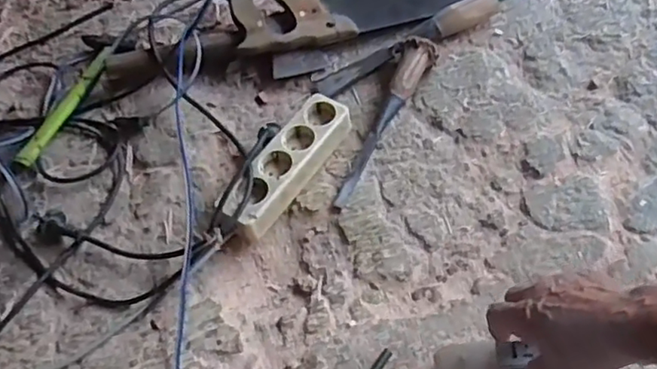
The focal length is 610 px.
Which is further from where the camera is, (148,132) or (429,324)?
(148,132)

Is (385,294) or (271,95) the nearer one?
(385,294)

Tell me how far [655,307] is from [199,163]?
1.868ft

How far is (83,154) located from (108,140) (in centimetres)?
3.6

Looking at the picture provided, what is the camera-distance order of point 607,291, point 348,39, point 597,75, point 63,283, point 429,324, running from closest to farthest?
1. point 607,291
2. point 429,324
3. point 63,283
4. point 597,75
5. point 348,39

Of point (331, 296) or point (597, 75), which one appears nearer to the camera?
point (331, 296)

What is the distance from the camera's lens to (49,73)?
0.929 meters

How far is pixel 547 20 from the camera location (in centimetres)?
84.6

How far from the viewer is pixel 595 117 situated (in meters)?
0.732

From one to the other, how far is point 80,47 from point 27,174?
24.2 centimetres

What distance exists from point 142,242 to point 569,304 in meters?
0.485

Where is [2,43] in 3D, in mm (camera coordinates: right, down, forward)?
(-493, -214, 978)

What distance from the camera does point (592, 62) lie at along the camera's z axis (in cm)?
78.9

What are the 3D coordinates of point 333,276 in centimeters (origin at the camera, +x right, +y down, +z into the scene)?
(0.7, 10.3, 67.4)

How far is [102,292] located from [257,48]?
366 mm

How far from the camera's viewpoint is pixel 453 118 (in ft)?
2.524

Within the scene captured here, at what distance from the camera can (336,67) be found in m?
0.864

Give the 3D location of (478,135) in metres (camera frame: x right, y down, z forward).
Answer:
(0.189, -0.061, 0.750)

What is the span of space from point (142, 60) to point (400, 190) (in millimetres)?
397

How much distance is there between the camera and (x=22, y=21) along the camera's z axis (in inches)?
39.41

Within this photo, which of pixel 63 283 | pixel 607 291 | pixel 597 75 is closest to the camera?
pixel 607 291

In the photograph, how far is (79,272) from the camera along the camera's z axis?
0.707 meters

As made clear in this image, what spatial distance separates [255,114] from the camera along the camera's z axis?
831 millimetres
